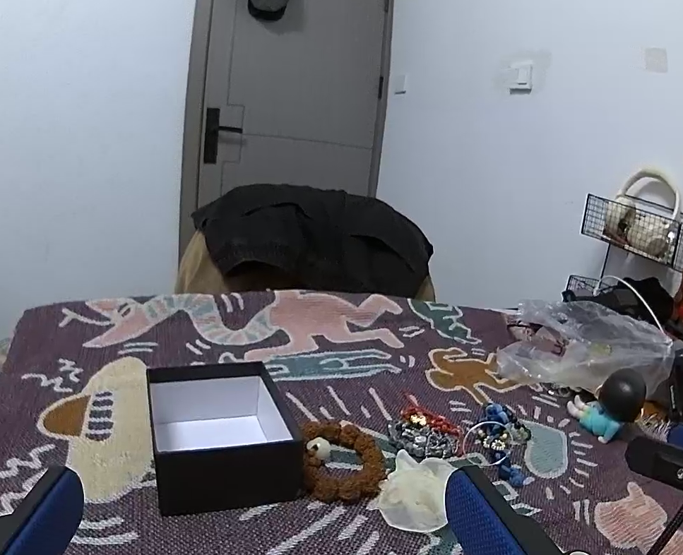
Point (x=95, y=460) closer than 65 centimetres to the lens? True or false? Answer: True
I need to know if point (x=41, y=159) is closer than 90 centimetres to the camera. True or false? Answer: False
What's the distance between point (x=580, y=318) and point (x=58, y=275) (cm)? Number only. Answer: 181
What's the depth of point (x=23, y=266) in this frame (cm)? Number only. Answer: 146
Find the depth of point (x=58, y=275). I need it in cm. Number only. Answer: 154
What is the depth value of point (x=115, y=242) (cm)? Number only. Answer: 162
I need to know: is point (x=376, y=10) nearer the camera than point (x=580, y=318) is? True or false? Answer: False
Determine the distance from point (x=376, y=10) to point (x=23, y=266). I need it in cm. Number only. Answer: 196
